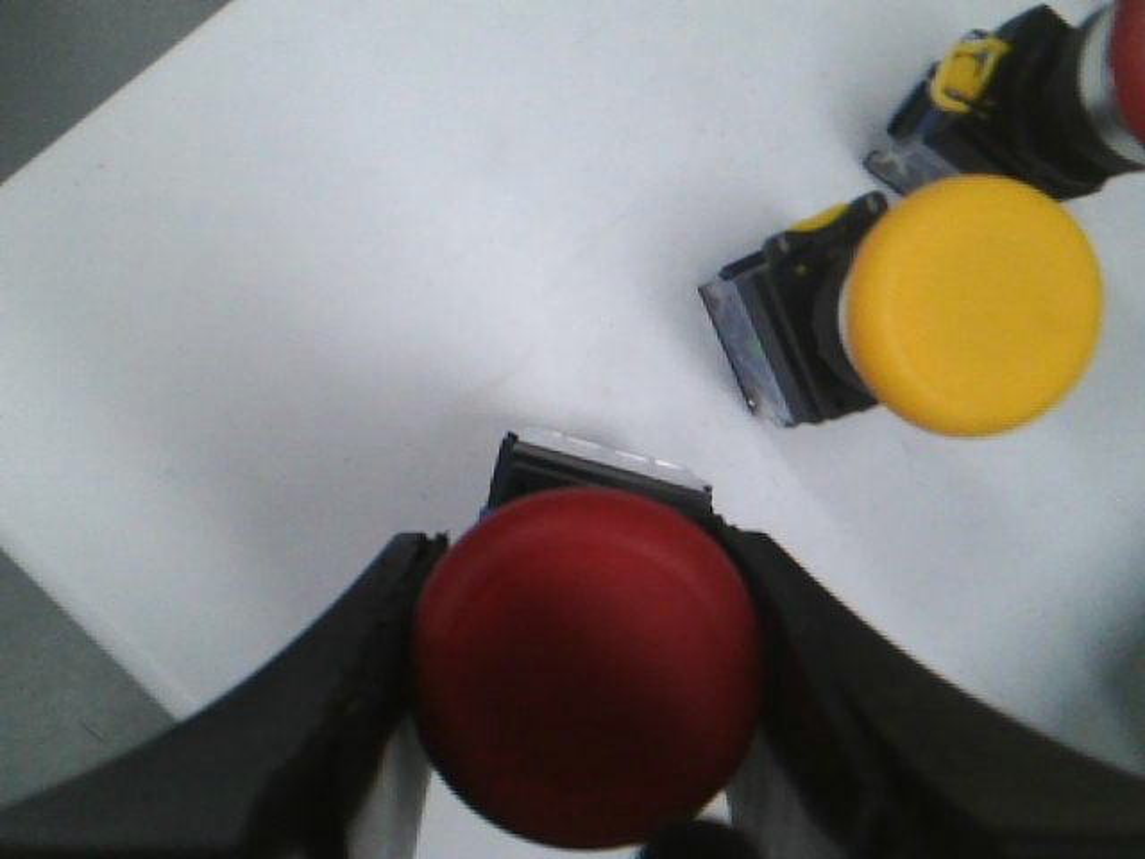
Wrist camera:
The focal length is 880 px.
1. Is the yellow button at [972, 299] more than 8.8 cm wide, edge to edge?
no
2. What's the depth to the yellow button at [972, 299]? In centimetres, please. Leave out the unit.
12.3
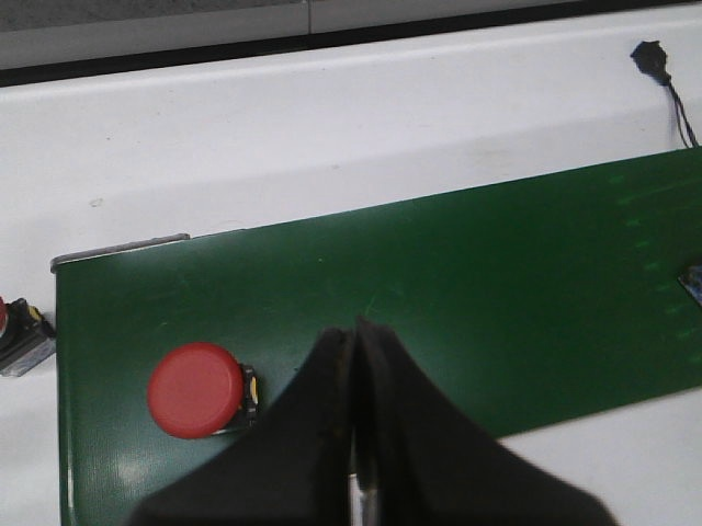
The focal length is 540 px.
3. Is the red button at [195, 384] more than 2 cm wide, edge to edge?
yes
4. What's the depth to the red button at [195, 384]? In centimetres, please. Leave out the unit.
23.7
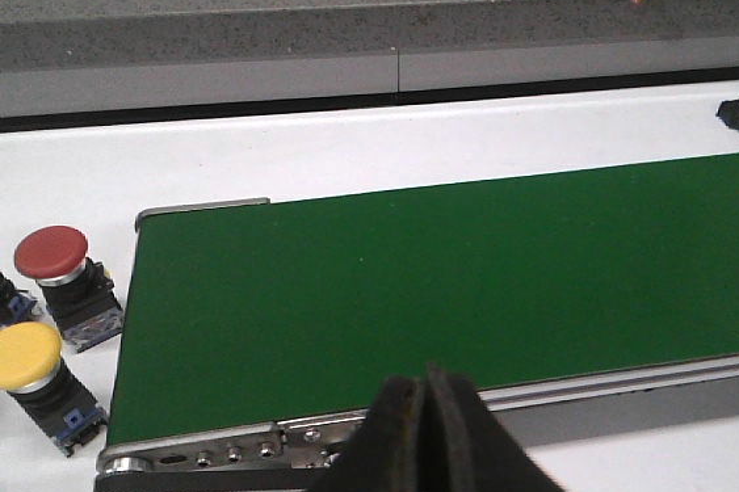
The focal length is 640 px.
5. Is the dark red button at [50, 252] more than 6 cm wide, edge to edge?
no
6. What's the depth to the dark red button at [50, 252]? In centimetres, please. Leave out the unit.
36.1
